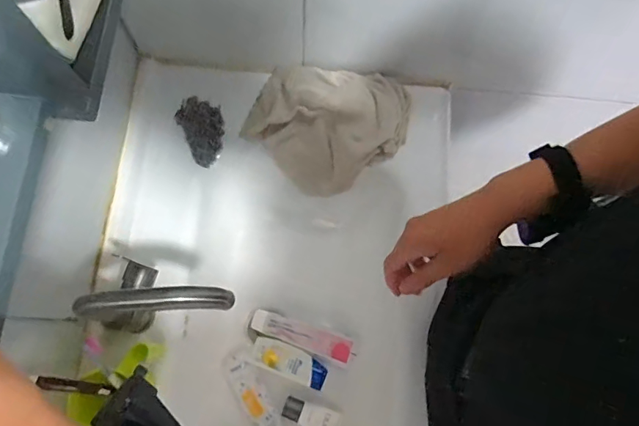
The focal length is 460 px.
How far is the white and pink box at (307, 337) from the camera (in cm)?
75.5
